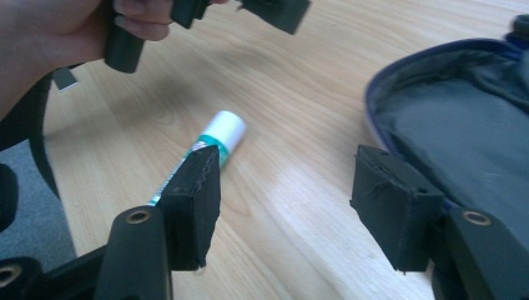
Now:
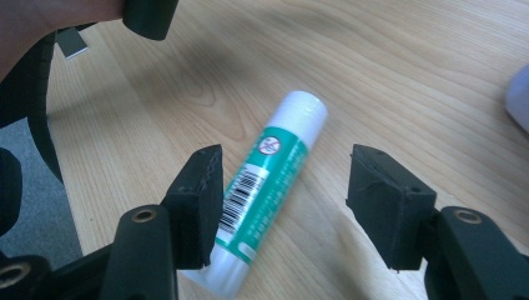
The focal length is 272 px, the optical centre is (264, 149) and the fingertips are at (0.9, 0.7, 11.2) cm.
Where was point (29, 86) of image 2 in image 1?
[32, 113]
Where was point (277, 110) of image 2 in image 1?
[209, 124]
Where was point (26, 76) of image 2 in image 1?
[30, 103]
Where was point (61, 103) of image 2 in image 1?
[55, 126]
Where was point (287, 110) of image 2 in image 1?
[215, 124]
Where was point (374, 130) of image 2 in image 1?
[281, 137]
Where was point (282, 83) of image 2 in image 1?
[223, 106]
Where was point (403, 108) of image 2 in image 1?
[303, 121]
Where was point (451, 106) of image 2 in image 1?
[334, 119]
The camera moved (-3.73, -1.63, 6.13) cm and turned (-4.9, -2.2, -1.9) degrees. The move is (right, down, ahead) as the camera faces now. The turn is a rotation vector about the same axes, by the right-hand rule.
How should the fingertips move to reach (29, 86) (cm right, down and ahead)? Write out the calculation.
Same point in image 1: (32, 113)
Lens distortion: small
With the camera's turn undone = (32, 113) rotated by (4.9, 2.2, 1.9) degrees = (48, 83)
Parallax in x = 48 - 29 = 19 px
Pixels from centre = 48 - 264 = -216 px
Depth = (focal length · move right - pixels from centre · move ahead) / parallax = (272 · (-3.73) - (-216) · 6.13) / 19 = (-1014.56 - (-1324.08)) / 19 = 309.52 / 19 = 16.3 cm
Right of the camera = (x - centre x) · depth / focal length = (29 - 264) · 16.3 / 272 = -14.1 cm
Down from the camera = (y - centre y) · depth / focal length = (86 - 149) · 16.3 / 272 = -3.8 cm
Offset = (right, down, depth) - fingertips = (-14.1, -3.8, 16.3) - (0.9, 0.7, 11.2) = (-15.0, -4.5, 5.1) cm
Between the fingers? no
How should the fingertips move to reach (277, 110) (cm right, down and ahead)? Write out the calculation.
Same point in image 1: (209, 124)
Lens distortion: small
With the camera's turn undone = (209, 124) rotated by (4.9, 2.2, 1.9) degrees = (220, 99)
Parallax in x = 220 - 277 = -57 px
Pixels from centre = 220 - 264 = -44 px
Depth = (focal length · move right - pixels from centre · move ahead) / parallax = (272 · (-3.73) - (-44) · 6.13) / (-57) = (-1014.56 - (-269.72)) / (-57) = -744.84 / (-57) = 13.1 cm
Right of the camera = (x - centre x) · depth / focal length = (277 - 264) · 13.1 / 272 = 0.6 cm
Down from the camera = (y - centre y) · depth / focal length = (110 - 149) · 13.1 / 272 = -1.9 cm
Offset = (right, down, depth) - fingertips = (0.6, -1.9, 13.1) - (0.9, 0.7, 11.2) = (-0.3, -2.6, 1.9) cm
Between the fingers? no
